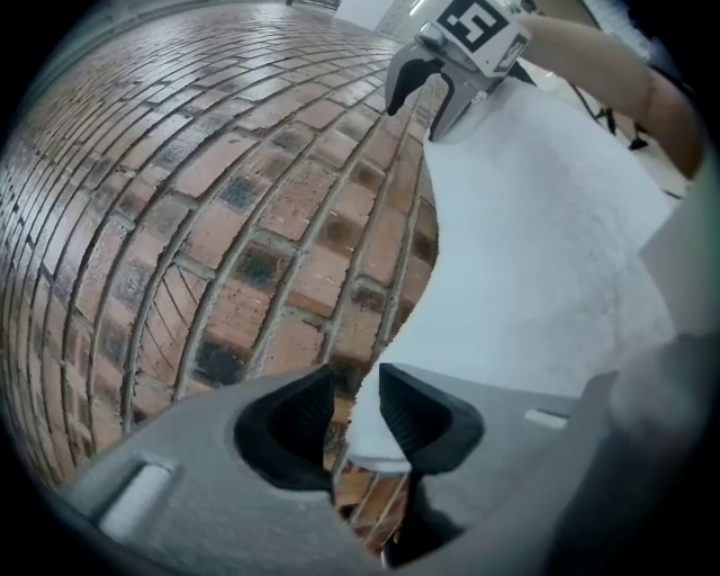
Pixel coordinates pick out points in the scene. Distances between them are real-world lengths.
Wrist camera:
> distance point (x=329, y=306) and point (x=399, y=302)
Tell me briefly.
approx 0.092 m
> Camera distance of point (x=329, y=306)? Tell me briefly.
Depth: 0.170 m.
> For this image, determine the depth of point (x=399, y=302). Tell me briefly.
Close to 0.211 m.
